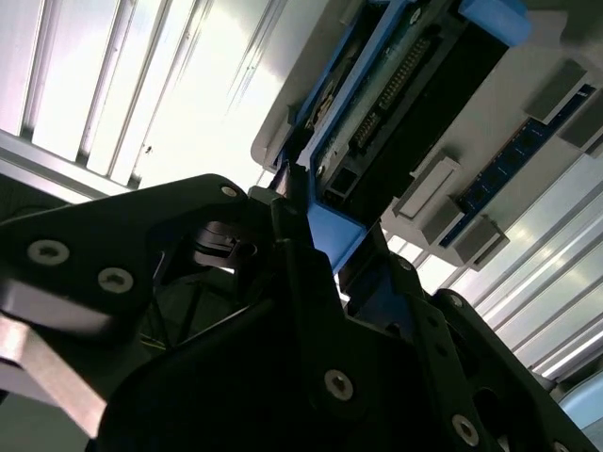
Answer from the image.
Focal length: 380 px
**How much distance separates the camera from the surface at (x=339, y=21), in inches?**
8.9 in.

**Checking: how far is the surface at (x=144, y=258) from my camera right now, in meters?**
0.072 m.

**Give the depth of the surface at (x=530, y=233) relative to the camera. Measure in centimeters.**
31.0 cm.

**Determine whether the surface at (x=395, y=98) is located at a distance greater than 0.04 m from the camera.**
Yes.

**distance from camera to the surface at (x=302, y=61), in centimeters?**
23.7 cm.

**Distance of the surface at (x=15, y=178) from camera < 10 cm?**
No.

